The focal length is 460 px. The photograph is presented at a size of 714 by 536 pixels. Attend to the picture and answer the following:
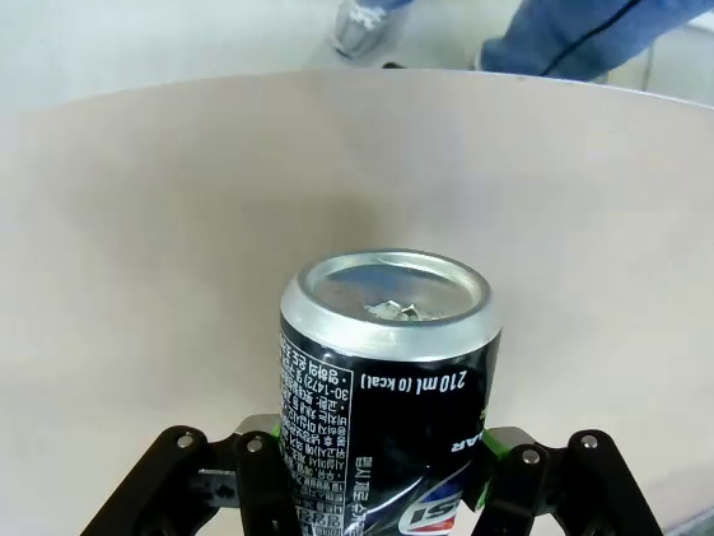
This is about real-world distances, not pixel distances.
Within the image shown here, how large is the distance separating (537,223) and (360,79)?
81 mm

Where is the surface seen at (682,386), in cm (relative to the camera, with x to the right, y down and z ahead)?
(18.0, 6.4, 20.4)

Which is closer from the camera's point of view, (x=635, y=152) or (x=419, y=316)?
(x=419, y=316)

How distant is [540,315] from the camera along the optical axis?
17.6 cm

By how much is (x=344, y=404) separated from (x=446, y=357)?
23mm

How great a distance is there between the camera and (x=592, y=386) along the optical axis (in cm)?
19.4

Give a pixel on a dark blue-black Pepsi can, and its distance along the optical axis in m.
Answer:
(390, 388), 0.088 m

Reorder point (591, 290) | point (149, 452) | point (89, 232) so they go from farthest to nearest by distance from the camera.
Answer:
point (591, 290) → point (89, 232) → point (149, 452)

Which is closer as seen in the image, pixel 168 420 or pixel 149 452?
pixel 149 452

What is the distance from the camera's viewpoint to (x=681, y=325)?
188 millimetres

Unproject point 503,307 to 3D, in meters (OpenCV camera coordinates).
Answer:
(0.057, 0.015, 0.173)

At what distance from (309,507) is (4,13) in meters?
1.215

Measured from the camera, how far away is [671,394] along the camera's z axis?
0.205 metres

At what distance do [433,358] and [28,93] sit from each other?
1.129 meters

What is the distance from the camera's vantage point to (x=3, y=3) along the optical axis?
717 mm

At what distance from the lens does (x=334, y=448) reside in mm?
94

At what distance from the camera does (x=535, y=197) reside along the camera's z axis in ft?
0.515

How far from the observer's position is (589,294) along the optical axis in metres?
0.175
